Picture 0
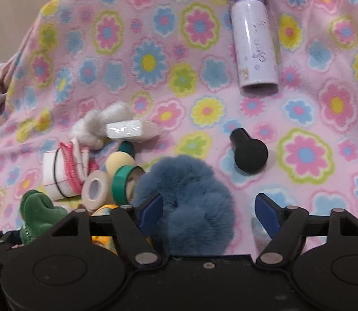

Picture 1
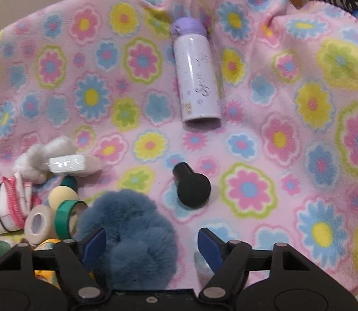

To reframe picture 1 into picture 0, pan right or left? left
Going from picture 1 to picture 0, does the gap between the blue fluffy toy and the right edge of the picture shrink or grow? shrink
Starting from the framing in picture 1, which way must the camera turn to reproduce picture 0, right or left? left
